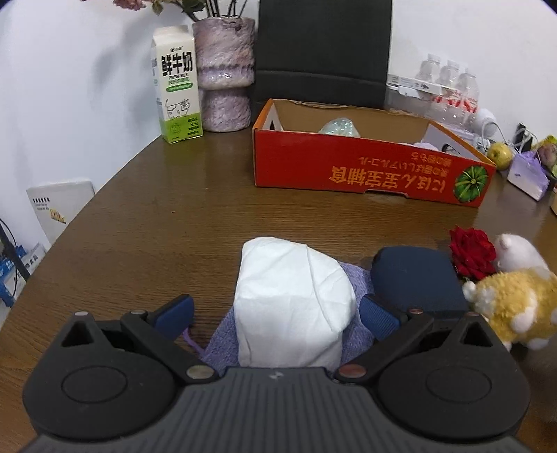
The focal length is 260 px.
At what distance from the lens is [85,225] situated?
0.246 m

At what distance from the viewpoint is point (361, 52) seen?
0.382 m

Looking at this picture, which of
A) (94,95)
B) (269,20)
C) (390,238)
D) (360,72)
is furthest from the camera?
(94,95)

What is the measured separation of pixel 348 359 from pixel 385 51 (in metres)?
0.504

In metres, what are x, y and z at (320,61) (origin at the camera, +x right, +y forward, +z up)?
(0.081, 0.403, 0.318)

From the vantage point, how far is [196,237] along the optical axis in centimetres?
23.4

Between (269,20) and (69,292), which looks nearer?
(69,292)

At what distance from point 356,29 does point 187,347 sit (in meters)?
0.534

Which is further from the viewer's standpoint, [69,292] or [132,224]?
[132,224]

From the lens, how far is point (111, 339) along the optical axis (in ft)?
0.256

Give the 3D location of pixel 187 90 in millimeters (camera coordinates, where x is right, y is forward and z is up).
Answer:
(-164, 406, 260)

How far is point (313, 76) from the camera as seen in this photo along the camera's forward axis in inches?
16.53

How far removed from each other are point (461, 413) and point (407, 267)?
0.441ft

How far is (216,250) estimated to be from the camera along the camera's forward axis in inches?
8.69

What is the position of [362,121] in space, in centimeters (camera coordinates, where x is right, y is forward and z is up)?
(16.5, 44.7, 21.2)

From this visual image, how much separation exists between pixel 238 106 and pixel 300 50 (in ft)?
0.543

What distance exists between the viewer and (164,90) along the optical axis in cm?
38.1

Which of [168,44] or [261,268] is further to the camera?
[168,44]

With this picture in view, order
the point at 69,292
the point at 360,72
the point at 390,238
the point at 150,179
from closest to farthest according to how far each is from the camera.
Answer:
the point at 69,292 → the point at 390,238 → the point at 150,179 → the point at 360,72

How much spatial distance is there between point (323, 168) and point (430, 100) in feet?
1.176

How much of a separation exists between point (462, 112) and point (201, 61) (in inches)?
24.18

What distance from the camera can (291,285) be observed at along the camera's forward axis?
16.9 centimetres

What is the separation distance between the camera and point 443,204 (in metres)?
0.294
